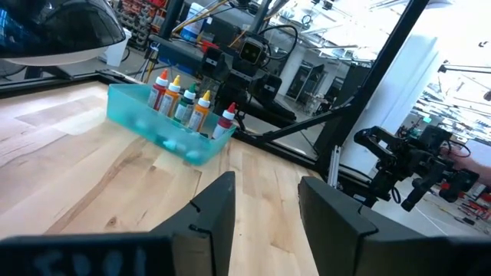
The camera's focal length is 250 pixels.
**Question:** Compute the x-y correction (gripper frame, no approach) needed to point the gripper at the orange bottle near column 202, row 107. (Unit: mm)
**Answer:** You'd move 100 millimetres to the left and 49 millimetres down.

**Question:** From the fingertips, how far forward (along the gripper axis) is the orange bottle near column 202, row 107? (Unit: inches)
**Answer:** I'd say 15.0 inches.

